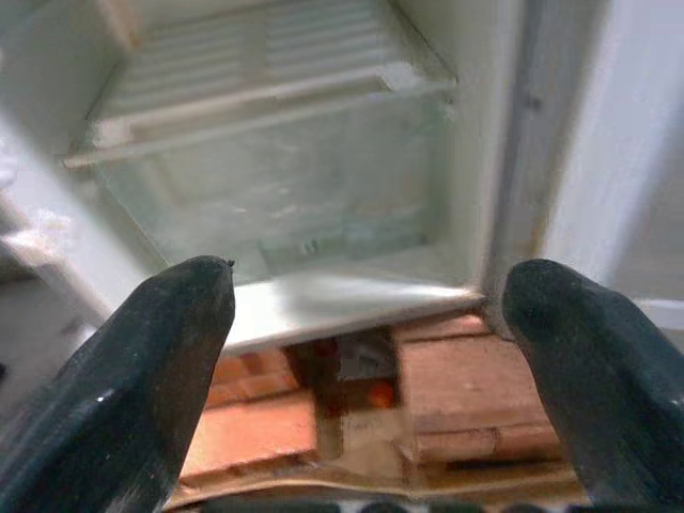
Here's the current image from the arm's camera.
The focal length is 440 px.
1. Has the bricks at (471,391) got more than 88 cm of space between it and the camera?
no
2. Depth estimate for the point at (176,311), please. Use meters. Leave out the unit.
0.071
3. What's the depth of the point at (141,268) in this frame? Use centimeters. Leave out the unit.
51.9
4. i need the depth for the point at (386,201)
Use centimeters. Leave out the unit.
52.5
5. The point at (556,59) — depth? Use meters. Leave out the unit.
0.277
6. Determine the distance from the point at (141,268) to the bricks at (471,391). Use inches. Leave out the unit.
16.3
